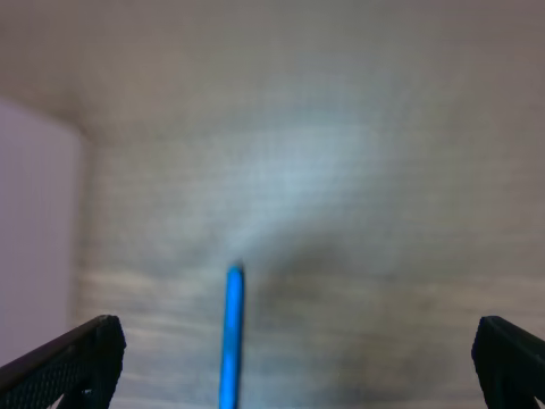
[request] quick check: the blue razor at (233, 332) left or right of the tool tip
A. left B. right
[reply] A. left
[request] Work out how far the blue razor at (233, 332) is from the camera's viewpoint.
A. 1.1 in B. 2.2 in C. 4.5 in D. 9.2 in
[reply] D. 9.2 in
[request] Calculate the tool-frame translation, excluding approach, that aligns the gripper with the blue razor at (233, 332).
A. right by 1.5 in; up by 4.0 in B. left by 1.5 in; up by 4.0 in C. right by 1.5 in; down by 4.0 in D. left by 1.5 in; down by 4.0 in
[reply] D. left by 1.5 in; down by 4.0 in
